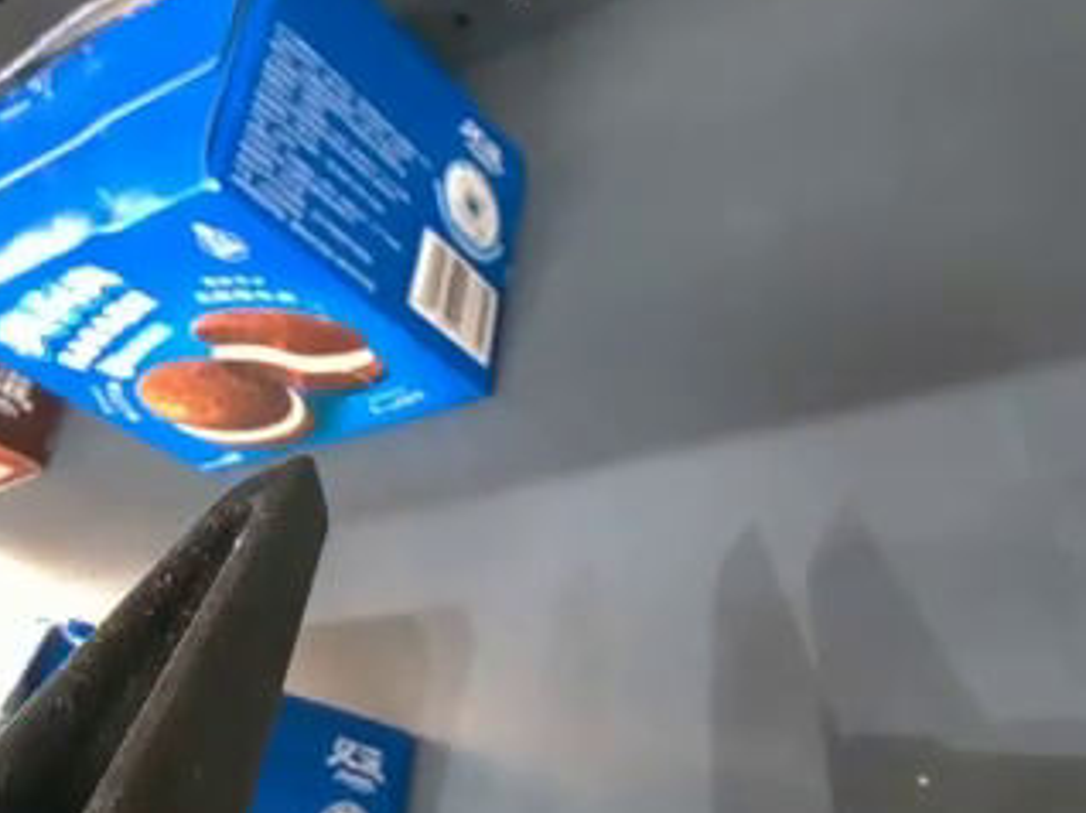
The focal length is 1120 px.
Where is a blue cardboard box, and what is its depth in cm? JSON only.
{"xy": [233, 223], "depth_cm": 22.6}
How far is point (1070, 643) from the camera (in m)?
0.197
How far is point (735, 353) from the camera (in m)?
0.257
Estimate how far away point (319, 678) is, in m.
0.281
